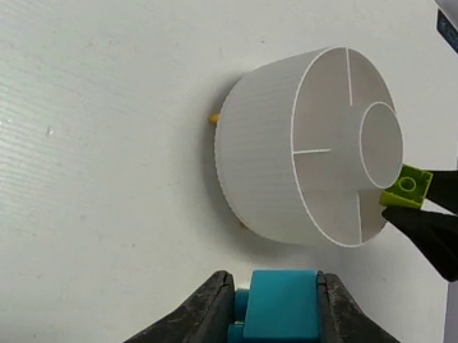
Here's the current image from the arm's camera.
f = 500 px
To blur out the part of the white divided dish at 308,130 for privacy, which half of the image can stay sharp, left or right? Answer in JSON.
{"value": "left"}
If the white divided dish at 308,130 were laid flat and centered on top of the lime green lego at 410,191, would it overhang the edges? Answer in JSON.
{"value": "yes"}
Would a negative result for the width of the lime green lego at 410,191 minus the width of the white divided dish at 308,130 indicate a calculation mistake? Answer in JSON.
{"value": "no"}
Was the camera aimed too far right to have the white divided dish at 308,130 centred? Answer in JSON.
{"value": "no"}
